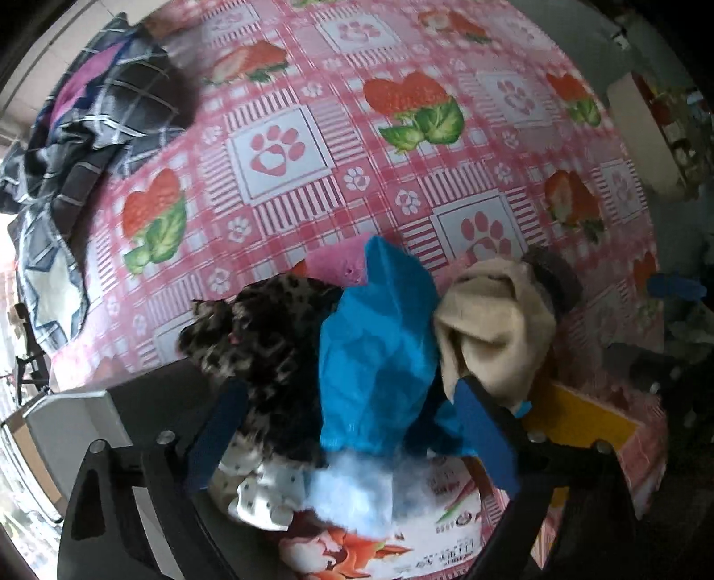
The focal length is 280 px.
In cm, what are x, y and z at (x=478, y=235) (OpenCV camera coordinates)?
(9.6, -5.1, 18.5)

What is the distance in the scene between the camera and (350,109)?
179 mm

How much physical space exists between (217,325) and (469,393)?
116 mm

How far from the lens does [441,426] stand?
12.9cm

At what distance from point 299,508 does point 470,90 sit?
34.6cm

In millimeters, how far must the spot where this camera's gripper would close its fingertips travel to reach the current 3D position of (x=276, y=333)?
42

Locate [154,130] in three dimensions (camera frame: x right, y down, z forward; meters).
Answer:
(-0.172, -0.153, 0.157)

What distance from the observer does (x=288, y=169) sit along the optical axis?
0.18m

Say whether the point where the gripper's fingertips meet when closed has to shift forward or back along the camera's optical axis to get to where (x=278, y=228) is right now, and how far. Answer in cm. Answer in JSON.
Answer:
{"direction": "forward", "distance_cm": 5.4}

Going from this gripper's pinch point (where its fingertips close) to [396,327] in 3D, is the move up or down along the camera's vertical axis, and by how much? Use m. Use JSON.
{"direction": "up", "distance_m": 0.027}

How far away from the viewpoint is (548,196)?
0.603ft

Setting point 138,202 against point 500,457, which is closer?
point 500,457

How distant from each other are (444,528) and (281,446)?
128 mm

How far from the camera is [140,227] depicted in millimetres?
181

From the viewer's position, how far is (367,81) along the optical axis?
178 mm

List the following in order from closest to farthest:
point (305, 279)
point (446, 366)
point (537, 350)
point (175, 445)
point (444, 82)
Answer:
point (175, 445) < point (537, 350) < point (446, 366) < point (305, 279) < point (444, 82)

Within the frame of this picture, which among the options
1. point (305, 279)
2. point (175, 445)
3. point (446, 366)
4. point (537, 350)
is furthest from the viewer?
point (305, 279)

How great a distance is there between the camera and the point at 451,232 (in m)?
0.18

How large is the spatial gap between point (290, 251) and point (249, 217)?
41mm

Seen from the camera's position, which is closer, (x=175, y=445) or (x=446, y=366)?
(x=175, y=445)

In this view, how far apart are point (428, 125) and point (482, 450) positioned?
22.1 cm

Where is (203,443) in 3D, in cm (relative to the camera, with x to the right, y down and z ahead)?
(-4.5, 4.2, 6.7)

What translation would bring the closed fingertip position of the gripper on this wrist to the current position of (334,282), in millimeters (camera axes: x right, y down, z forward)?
(-9, -48, 36)

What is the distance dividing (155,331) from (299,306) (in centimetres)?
14.2

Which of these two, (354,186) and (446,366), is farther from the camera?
(354,186)

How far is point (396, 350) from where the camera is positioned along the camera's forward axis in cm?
9.8

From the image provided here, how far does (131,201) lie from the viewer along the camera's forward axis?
18.0 centimetres
